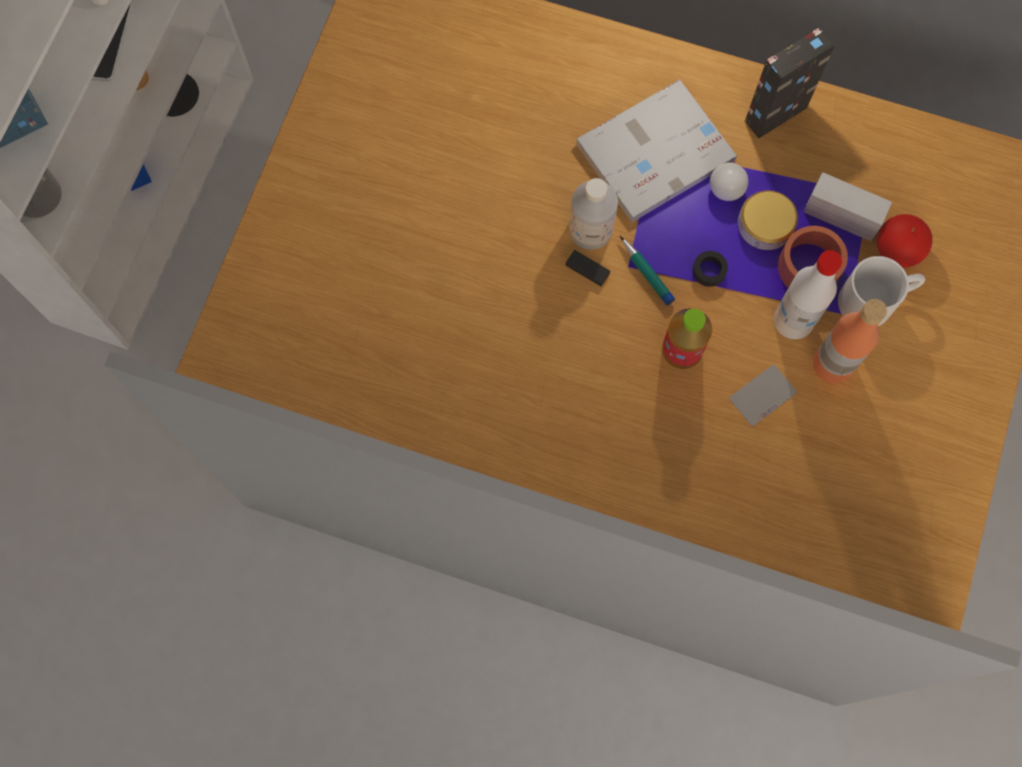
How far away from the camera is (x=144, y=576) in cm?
250.8

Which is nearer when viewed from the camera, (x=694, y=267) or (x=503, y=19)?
(x=694, y=267)

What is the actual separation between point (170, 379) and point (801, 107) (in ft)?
3.399

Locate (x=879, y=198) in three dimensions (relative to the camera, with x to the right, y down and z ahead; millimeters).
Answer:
(541, -271, 1910)

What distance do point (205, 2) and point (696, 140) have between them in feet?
3.539

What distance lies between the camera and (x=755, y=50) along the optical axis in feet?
7.842

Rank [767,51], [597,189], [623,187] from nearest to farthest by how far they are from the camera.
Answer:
[597,189]
[623,187]
[767,51]

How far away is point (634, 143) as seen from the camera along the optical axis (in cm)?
198.3

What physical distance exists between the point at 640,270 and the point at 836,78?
725 mm

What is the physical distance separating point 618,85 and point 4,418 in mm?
1414

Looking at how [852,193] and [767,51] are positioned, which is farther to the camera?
[767,51]

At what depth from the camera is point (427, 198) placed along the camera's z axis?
6.499 feet

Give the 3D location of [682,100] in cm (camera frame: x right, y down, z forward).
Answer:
(26.5, -43.5, 200.4)

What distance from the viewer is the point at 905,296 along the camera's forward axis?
1.934 meters

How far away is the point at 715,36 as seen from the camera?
238.8 centimetres

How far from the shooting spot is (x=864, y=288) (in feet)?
6.334

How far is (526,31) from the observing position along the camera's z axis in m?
2.064
